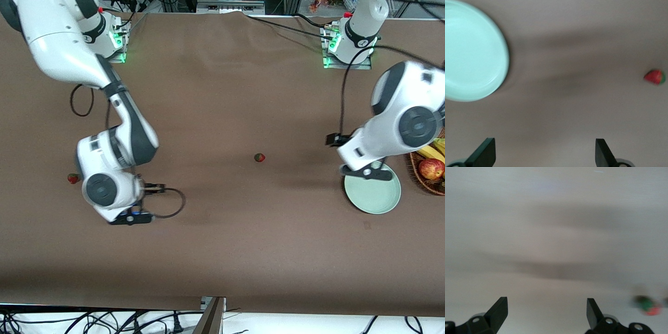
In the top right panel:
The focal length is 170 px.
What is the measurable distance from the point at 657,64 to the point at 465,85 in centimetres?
41.4

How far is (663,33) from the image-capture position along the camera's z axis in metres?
0.329

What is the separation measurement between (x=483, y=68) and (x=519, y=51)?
8.4cm

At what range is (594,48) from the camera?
342 mm

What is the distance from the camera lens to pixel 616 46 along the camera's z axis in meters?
0.340

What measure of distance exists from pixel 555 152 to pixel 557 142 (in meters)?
0.034

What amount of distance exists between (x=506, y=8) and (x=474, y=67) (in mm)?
139

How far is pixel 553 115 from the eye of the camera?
40.8cm

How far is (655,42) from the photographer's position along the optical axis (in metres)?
0.336

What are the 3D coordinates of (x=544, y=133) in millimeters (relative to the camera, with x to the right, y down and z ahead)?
(-30, 125, 430)

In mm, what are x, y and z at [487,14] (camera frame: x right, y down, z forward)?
(-131, -131, 316)

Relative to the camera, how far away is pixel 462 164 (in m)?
0.109

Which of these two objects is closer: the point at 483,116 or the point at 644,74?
the point at 644,74

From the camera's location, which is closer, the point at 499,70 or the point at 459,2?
the point at 459,2

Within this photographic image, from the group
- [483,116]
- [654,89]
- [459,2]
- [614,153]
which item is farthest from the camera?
[614,153]

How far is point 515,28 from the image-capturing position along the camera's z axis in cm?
32.6

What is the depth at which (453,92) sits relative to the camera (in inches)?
14.33

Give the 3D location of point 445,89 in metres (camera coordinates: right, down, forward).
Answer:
(-0.239, 0.012, 0.361)

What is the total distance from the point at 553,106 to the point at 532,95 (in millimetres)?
56

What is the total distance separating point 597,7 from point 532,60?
164mm

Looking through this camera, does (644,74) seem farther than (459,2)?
Yes

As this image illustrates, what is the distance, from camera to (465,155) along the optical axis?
1.514 feet

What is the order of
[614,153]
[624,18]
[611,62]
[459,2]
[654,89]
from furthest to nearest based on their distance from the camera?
1. [614,153]
2. [654,89]
3. [611,62]
4. [624,18]
5. [459,2]
